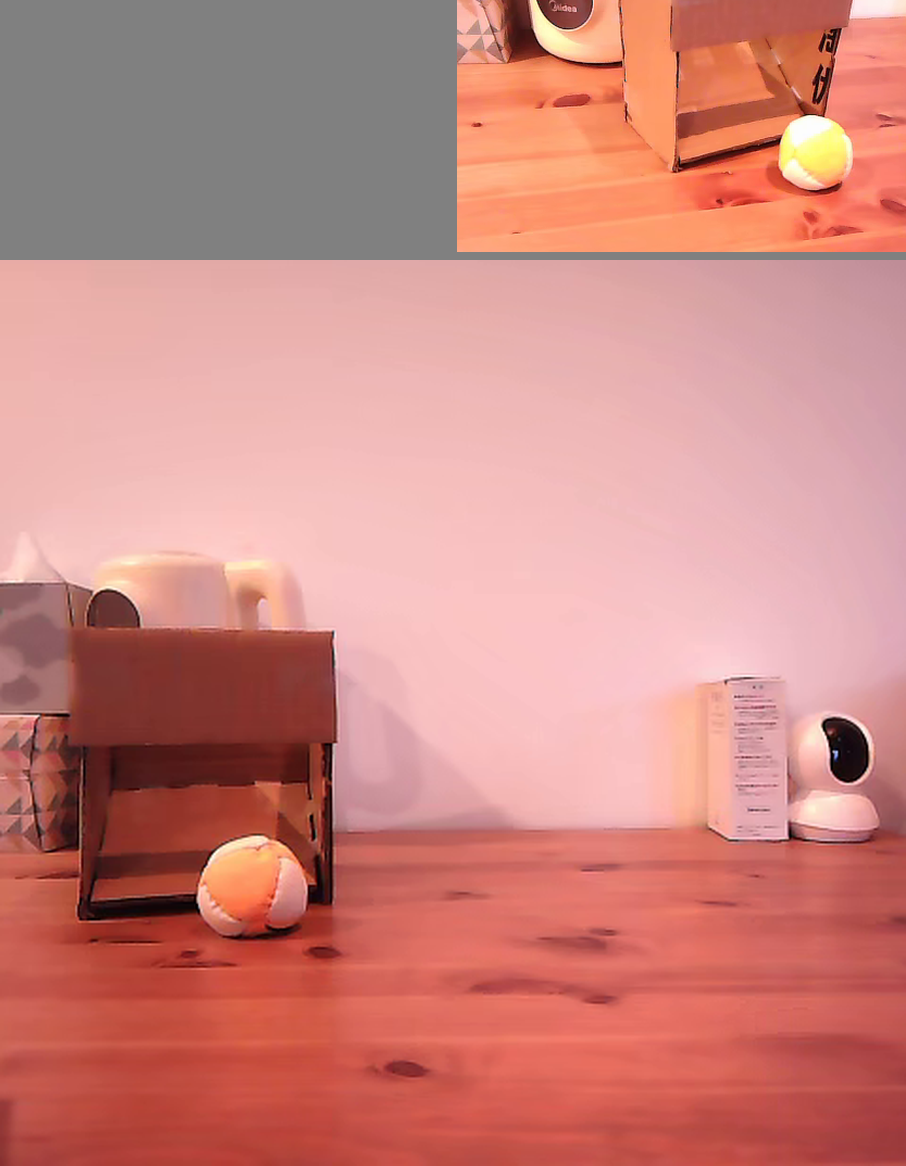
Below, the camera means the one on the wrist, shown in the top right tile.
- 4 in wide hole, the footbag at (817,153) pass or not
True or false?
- True
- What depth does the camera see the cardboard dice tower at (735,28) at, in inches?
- Around 14.2 in
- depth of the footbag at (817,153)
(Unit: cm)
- Around 36.6 cm
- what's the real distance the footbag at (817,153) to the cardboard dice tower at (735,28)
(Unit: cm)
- Around 11.1 cm
